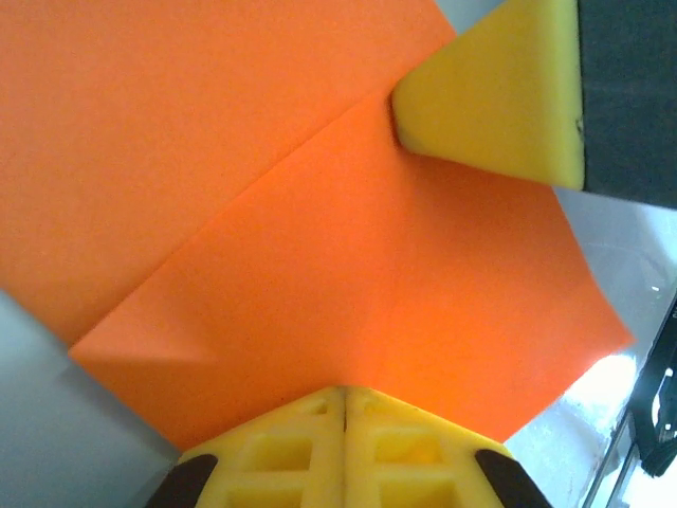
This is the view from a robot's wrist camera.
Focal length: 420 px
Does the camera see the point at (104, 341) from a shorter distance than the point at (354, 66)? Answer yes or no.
yes
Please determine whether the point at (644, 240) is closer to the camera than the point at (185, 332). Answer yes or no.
no
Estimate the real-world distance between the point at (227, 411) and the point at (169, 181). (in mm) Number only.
44
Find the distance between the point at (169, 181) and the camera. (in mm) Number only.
70
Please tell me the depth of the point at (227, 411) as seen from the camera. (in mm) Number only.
80
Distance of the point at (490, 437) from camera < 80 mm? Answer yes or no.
no
